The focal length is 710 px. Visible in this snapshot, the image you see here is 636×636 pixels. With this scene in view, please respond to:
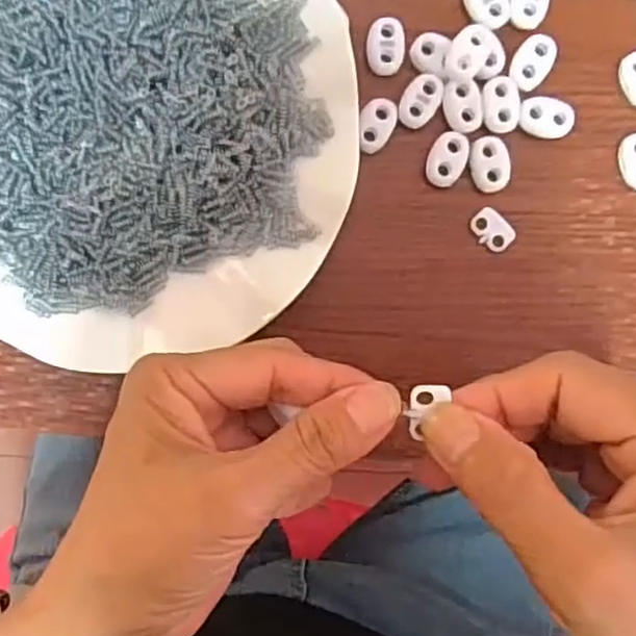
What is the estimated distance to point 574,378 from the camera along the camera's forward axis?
0.687ft

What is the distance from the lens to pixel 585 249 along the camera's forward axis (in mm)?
319

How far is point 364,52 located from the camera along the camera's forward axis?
308 millimetres

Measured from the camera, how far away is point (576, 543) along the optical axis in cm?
18.8

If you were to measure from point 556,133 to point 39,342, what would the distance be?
0.757ft

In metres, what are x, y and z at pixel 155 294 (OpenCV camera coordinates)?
(-0.068, -0.010, 0.289)

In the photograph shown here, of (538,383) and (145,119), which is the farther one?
(145,119)

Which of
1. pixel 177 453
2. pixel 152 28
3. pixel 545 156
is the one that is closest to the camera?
pixel 177 453

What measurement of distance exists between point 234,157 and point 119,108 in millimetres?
51

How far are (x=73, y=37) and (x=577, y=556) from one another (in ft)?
0.842

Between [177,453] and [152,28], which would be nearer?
[177,453]

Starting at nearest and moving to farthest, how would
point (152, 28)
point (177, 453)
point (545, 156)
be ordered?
point (177, 453)
point (152, 28)
point (545, 156)

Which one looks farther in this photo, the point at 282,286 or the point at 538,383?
the point at 282,286

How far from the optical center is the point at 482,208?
0.312 metres

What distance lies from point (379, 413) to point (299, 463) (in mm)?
31

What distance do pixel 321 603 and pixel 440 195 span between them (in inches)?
9.60

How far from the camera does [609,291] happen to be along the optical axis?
1.049 ft

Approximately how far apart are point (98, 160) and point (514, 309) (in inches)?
7.32

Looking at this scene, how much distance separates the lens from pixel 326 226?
0.948 feet

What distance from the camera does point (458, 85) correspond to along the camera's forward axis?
1.013ft

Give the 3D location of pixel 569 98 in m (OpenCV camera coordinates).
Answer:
(0.103, -0.090, 0.315)

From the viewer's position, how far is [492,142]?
0.310m

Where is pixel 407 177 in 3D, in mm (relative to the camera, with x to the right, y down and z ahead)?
(36, -58, 309)
